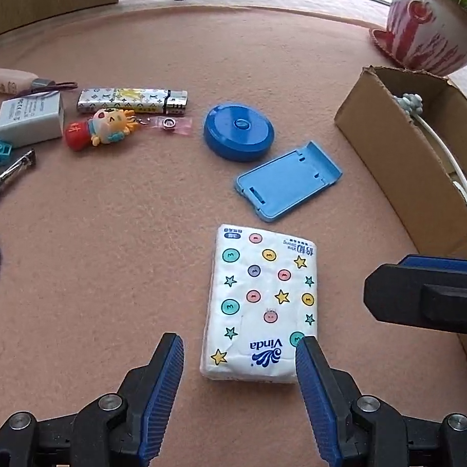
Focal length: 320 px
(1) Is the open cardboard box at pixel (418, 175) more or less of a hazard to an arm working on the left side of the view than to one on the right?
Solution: less
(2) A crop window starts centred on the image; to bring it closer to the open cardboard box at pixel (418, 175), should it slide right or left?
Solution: right
